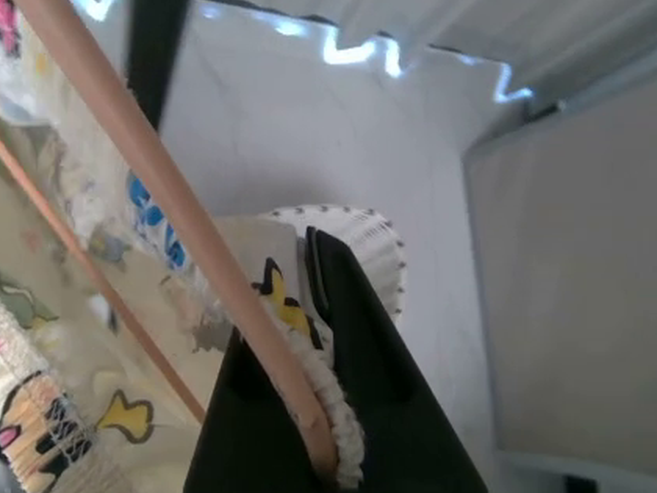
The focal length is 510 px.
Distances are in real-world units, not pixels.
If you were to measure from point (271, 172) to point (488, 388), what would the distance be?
2.521 feet

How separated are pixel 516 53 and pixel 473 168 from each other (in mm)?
370

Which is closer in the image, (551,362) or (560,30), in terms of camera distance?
(551,362)

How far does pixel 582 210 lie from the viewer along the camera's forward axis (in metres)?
1.162

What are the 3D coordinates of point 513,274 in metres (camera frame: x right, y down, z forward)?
(0.444, 0.070, 1.296)

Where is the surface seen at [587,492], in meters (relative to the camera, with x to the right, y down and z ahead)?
(0.630, 0.605, 1.308)

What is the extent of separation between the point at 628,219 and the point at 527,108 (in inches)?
22.78

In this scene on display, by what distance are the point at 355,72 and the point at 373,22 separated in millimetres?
126

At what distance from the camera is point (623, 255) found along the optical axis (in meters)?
1.086

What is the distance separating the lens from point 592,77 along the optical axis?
129.4 centimetres

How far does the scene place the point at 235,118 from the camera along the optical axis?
1197mm

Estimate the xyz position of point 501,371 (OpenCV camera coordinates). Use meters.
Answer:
(0.422, 0.312, 1.309)

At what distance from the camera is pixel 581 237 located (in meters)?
1.161

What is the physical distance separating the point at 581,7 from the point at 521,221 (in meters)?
0.544

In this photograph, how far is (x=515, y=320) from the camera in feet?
4.211

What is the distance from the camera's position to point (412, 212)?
1346 millimetres

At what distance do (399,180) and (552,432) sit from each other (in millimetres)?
687

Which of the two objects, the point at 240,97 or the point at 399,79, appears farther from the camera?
the point at 399,79

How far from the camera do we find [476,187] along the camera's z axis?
1.415m

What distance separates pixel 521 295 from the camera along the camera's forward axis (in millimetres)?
1276

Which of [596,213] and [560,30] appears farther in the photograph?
[560,30]
